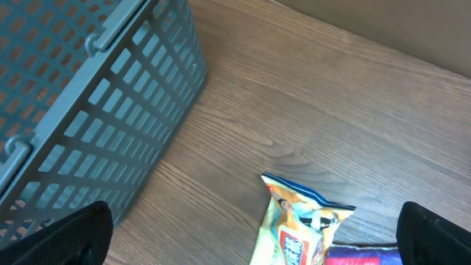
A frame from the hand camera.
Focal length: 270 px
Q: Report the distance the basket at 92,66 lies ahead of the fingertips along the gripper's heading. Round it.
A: Something like 6 inches.
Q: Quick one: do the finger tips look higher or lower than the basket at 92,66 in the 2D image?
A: The finger tips are lower in the 2D image.
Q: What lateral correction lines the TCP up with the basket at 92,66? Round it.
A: From here, 5 inches to the left.
